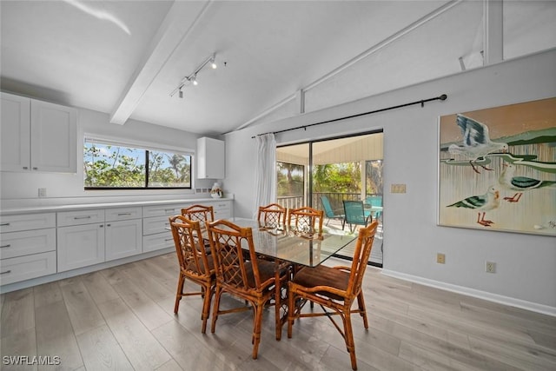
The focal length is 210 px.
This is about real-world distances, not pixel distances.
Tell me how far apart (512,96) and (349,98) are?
1.68 metres

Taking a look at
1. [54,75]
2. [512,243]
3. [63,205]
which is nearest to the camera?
[512,243]

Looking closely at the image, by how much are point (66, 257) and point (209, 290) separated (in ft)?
7.32

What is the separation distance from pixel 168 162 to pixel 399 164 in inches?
162

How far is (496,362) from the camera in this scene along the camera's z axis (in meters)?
1.42

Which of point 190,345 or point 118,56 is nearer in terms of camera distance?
point 190,345

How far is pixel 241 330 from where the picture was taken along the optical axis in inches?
68.3

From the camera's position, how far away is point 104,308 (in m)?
2.03

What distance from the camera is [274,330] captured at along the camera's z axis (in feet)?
5.70

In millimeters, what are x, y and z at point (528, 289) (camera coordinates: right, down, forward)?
(2402, 999, 2014)

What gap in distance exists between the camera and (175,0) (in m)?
1.81

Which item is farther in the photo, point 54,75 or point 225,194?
point 225,194

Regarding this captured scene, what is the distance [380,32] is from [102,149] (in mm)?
4413

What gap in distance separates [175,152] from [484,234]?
4950 mm

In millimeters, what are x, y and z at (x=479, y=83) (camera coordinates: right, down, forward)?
(2114, -1064, 2199)

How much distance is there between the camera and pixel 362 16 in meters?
2.29

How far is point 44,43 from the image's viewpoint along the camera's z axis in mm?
2115

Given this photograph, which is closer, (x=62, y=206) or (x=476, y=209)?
(x=476, y=209)

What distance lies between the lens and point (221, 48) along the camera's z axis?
8.31 ft

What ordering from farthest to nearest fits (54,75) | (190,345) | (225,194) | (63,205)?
1. (225,194)
2. (63,205)
3. (54,75)
4. (190,345)

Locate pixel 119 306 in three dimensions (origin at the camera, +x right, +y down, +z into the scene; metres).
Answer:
(-1.55, 1.18, 2.06)

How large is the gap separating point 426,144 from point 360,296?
193 cm

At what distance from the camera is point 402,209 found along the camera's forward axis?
2.67m
